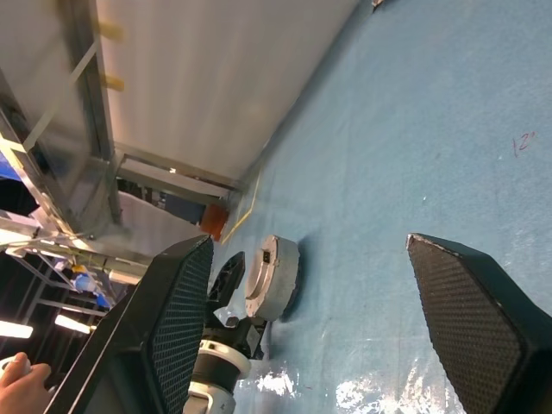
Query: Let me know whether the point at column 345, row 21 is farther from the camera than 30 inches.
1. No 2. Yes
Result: 1
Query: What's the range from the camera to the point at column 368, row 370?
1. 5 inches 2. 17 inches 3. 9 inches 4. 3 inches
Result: 3
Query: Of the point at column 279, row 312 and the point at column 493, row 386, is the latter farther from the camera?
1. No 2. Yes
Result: 1
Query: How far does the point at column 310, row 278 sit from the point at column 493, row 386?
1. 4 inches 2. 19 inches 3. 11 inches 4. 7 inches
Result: 3
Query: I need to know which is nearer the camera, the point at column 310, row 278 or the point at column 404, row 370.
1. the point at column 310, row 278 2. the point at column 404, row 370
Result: 2
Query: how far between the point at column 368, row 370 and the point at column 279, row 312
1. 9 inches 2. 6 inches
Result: 2
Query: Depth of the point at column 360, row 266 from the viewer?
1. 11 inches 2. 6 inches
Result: 1
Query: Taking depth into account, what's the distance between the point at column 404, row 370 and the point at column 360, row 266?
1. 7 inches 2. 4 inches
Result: 2
